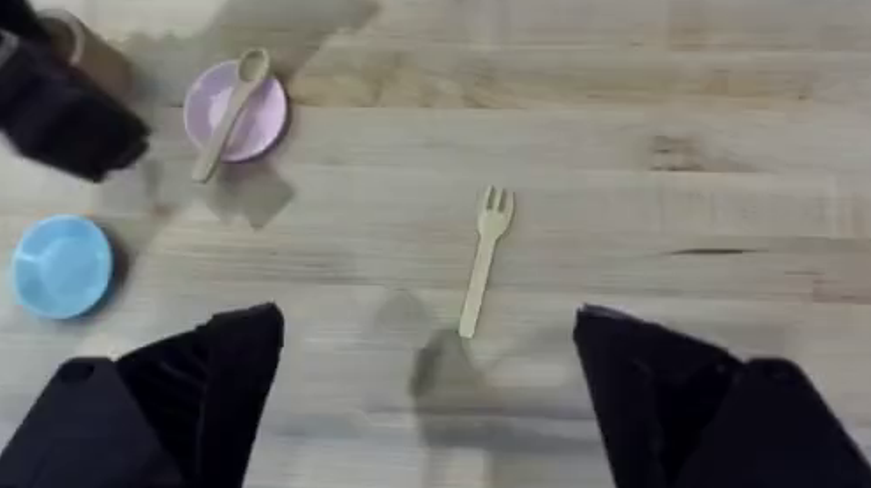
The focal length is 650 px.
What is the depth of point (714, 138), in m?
0.46
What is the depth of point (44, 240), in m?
0.49
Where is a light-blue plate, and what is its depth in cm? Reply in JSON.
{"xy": [62, 266], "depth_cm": 48.7}
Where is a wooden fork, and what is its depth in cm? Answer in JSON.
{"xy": [483, 258], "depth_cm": 46.2}
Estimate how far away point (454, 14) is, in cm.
49.3
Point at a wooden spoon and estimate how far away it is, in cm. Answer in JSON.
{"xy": [228, 115], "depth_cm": 49.1}
